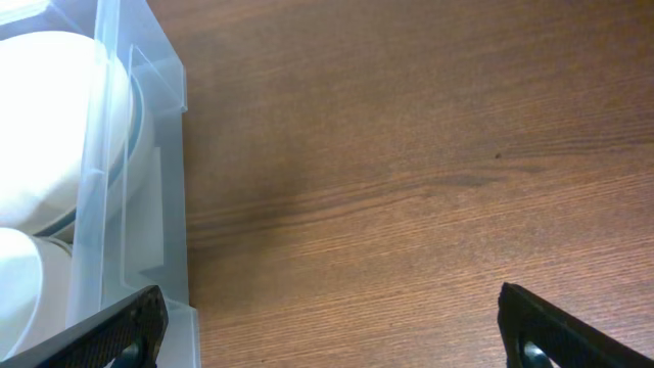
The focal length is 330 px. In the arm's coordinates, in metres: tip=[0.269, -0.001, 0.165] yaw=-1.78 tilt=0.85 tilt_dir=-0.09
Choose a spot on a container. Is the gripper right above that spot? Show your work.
Container: at (146, 231)
Where the gripper would land: (355, 320)
Gap right in the image ≈ -0.189 m
Gap up in the image ≈ 0.073 m
Image right, in the arm's axes = (cos(yaw), sin(yaw)) = (cos(-1.78), sin(-1.78)) = (-0.208, -0.978)
Image up, in the arm's axes = (-sin(yaw), cos(yaw)) = (0.978, -0.208)
Move = gap right * image right + gap up * image up = -0.189 * (-0.208, -0.978) + 0.073 * (0.978, -0.208) = (0.111, 0.170) m
Target = tip + move = (0.269, -0.001) + (0.111, 0.170) = (0.380, 0.169) m
Distance to move = sqrt(0.111^2 + 0.170^2) = 0.203 m
Lined up (within 0.02 m)? 0.203 >= 0.02, so no
